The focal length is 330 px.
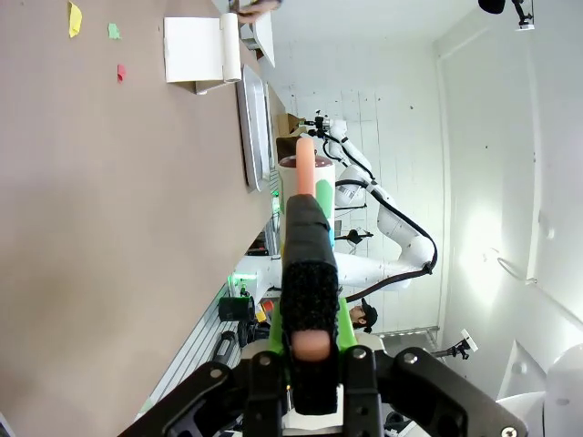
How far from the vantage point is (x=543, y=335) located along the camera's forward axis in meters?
1.997

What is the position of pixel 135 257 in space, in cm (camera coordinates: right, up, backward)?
(-17.5, -2.3, -32.4)

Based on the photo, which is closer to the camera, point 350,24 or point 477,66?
point 477,66

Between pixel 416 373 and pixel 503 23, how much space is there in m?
3.258

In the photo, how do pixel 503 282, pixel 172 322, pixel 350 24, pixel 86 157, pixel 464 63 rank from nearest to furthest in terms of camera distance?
1. pixel 86 157
2. pixel 172 322
3. pixel 503 282
4. pixel 464 63
5. pixel 350 24

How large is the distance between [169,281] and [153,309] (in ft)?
0.189

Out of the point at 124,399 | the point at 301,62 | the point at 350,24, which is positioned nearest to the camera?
the point at 124,399

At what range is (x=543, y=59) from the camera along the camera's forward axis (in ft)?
5.511

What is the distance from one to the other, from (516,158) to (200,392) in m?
3.072

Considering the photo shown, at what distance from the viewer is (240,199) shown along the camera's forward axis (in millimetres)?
805

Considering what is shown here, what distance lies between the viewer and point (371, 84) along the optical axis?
4105 mm

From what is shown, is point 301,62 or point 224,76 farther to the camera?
point 301,62

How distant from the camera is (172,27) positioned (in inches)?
14.87

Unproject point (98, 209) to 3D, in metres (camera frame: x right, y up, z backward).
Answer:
(-0.182, 0.024, -0.263)

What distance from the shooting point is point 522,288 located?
237.8 centimetres

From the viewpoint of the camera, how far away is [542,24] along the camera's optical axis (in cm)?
153.5

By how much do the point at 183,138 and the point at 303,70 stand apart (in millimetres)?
4325

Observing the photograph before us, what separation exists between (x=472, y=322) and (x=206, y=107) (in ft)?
12.642

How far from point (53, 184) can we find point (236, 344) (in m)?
0.980

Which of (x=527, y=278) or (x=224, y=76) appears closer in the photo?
(x=224, y=76)

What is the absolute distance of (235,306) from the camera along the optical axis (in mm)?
1030

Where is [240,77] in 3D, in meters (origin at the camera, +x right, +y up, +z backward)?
(-0.084, 0.230, -0.438)

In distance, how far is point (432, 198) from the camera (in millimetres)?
4316
